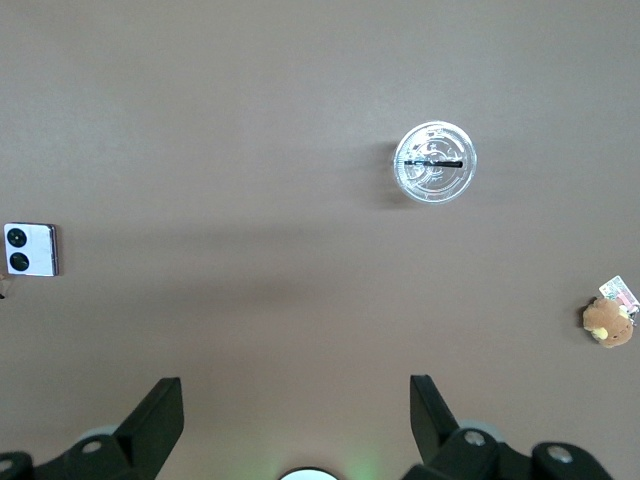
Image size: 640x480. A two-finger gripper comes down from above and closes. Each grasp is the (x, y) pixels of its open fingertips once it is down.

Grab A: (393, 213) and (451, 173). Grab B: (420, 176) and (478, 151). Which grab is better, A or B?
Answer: B

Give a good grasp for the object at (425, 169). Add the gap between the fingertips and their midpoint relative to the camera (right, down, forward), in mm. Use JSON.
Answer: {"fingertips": [[388, 185], [455, 201]], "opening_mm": 89, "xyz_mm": [128, -62, 499]}

